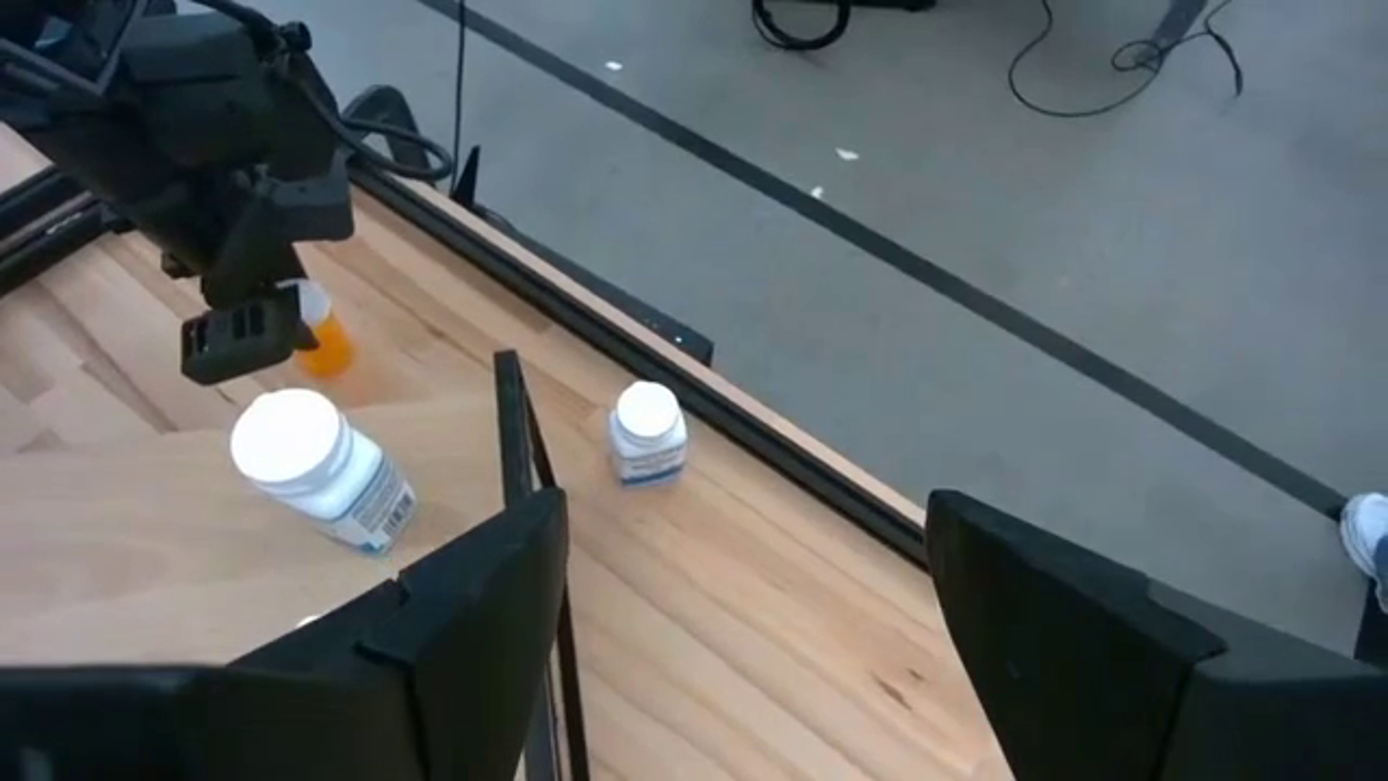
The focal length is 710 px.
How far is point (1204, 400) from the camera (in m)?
1.576
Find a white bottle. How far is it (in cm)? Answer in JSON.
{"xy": [306, 456], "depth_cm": 26.0}
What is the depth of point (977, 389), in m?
1.550
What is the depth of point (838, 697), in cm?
44.5
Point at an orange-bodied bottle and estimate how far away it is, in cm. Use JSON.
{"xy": [326, 361], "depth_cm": 52.5}
